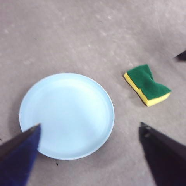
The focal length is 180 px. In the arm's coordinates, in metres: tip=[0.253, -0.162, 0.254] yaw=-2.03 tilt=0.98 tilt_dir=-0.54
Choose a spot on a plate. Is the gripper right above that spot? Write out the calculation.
Plate: at (66, 115)
Spot straight below the gripper: (76, 183)
Error right in the image ≈ -0.027 m
Error up in the image ≈ 0.134 m
Image right, in the arm's axes = (cos(yaw), sin(yaw)) = (cos(-2.03), sin(-2.03)) = (-0.443, -0.896)
Image up, in the arm's axes = (-sin(yaw), cos(yaw)) = (0.896, -0.443)
Move = error right × image right + error up × image up = -0.027 × (-0.443, -0.896) + 0.134 × (0.896, -0.443) = (0.132, -0.035) m
Target = tip + move = (0.253, -0.162) + (0.132, -0.035) = (0.385, -0.197) m
Distance to move = √(0.132² + (-0.035)²) = 0.137 m
Lined up (within 0.02 m)? 0.137 ≥ 0.02, so no
